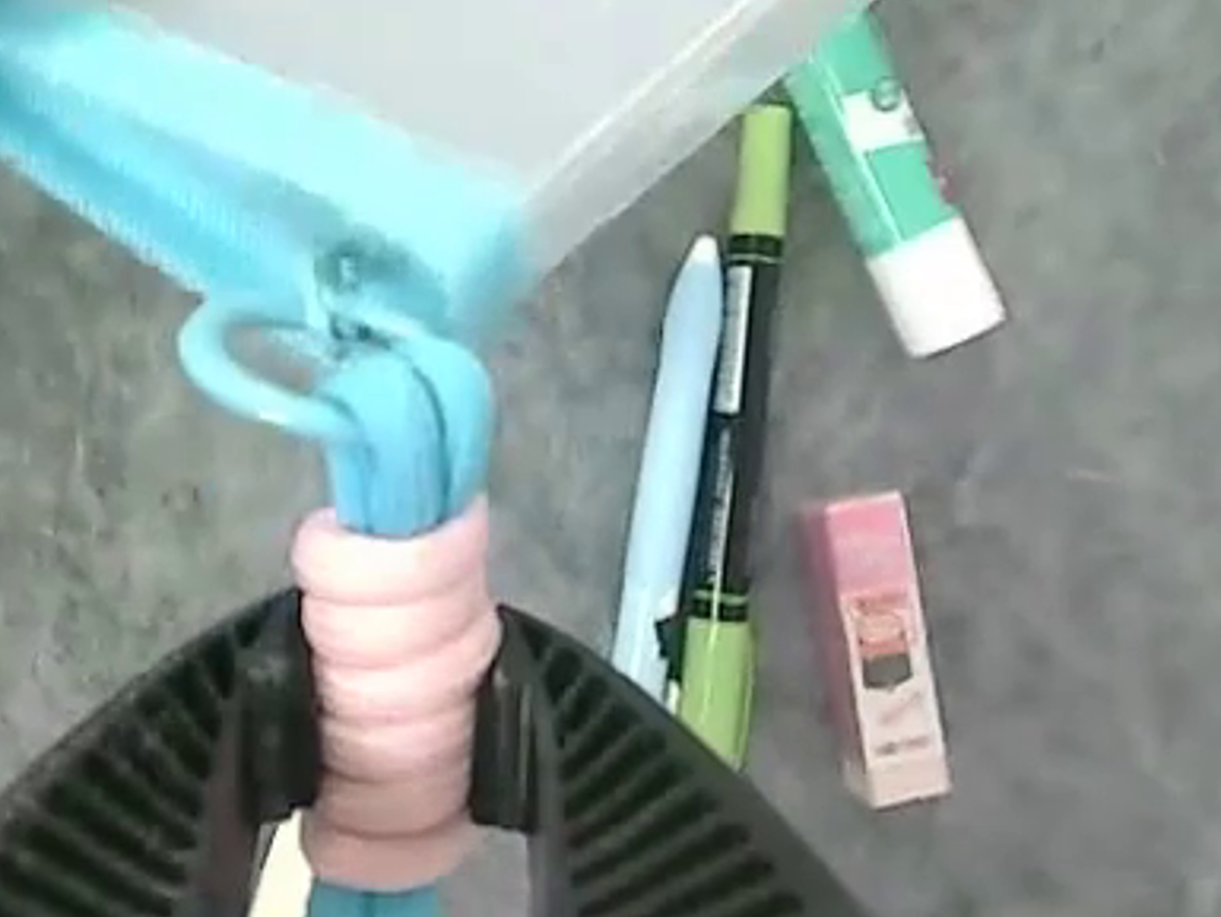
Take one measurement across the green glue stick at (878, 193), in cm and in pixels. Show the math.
True size ≈ 1.8 cm
Opposite edges: (840, 211), (929, 170)
Size in pixels = sqrt((929 - 840)^2 + (211 - 170)^2) = 98 px
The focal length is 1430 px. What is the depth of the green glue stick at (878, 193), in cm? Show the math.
Distance = focal length * true size / size in pixels = 1430 * 1.8 / 98 = 26.3 cm
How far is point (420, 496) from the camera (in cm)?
11.9
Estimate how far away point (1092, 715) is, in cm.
29.4
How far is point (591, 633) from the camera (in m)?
0.278
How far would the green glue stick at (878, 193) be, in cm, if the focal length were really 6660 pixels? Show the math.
Distance = focal length * true size / size in pixels = 6660 * 1.8 / 98 = 122.3 cm
